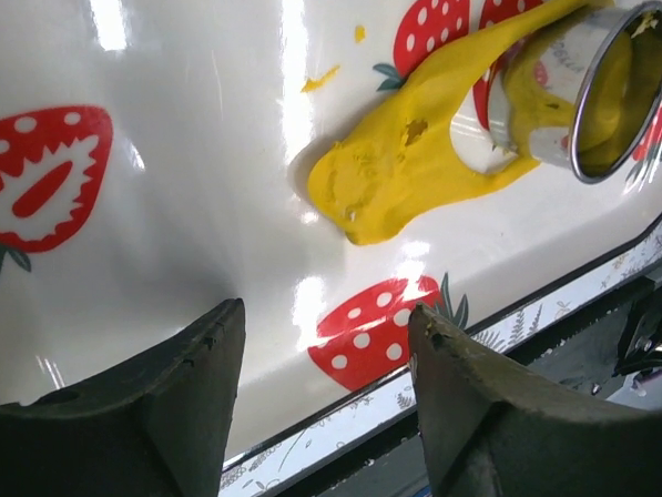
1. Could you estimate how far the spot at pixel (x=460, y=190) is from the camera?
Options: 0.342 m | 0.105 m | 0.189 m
0.189 m
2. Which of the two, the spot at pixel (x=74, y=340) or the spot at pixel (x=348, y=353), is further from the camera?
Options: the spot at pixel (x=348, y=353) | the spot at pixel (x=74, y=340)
the spot at pixel (x=348, y=353)
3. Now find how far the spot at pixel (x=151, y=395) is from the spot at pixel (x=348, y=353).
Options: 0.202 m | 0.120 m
0.120 m
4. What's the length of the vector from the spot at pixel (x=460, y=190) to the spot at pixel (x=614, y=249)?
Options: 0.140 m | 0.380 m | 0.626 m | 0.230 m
0.140 m
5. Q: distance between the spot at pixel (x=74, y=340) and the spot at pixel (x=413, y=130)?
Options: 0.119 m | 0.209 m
0.119 m
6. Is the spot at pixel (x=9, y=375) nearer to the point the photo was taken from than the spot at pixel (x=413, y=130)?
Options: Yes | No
Yes
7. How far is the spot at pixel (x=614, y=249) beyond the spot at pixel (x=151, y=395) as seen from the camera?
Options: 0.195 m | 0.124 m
0.195 m
